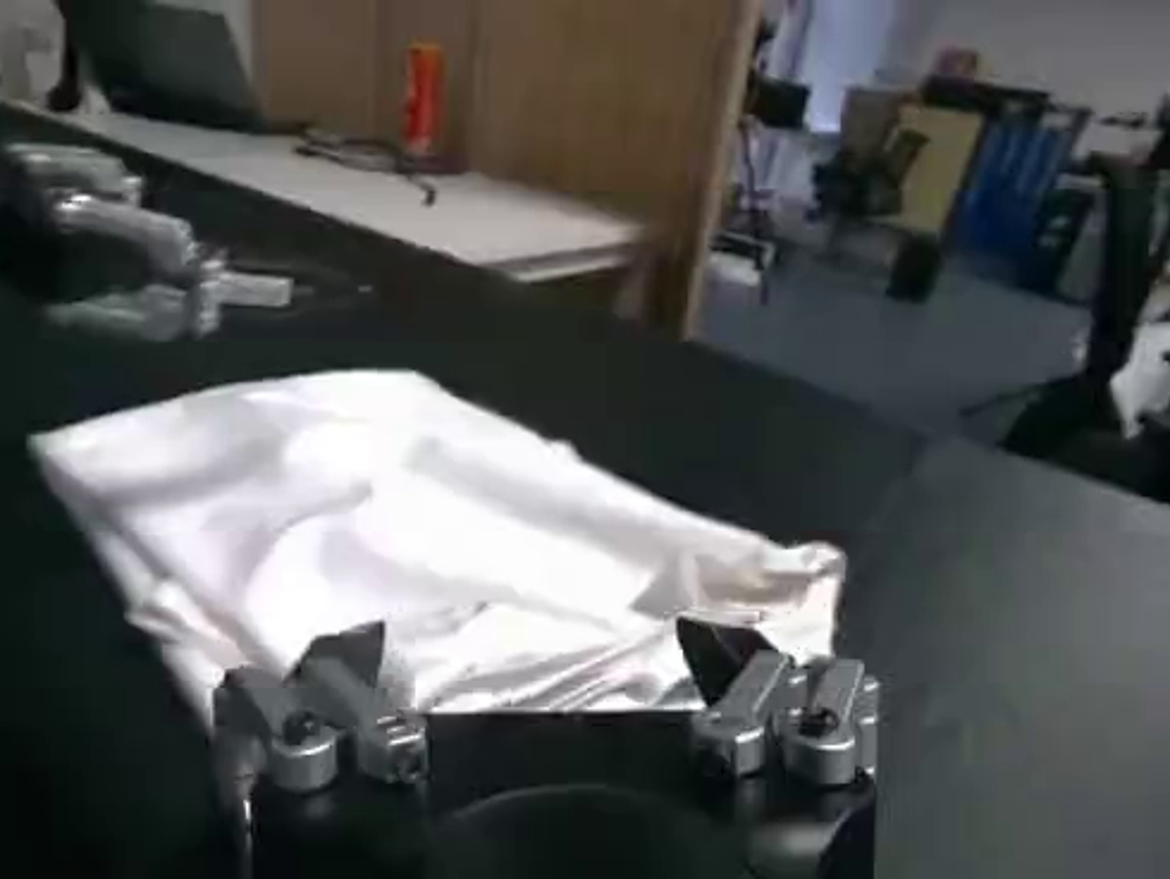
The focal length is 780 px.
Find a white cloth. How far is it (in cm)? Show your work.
Pixel: (297, 507)
Opposite edges: (91, 542), (767, 542)
Size in pixels = 767 - 91 = 676 px
Actual size ≈ 29.0 cm
Distance = focal length × actual size / size in pixels = 780 × 29.0 / 676 = 33.5 cm
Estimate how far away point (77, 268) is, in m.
0.240
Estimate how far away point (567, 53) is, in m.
1.550
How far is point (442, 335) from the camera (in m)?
0.634
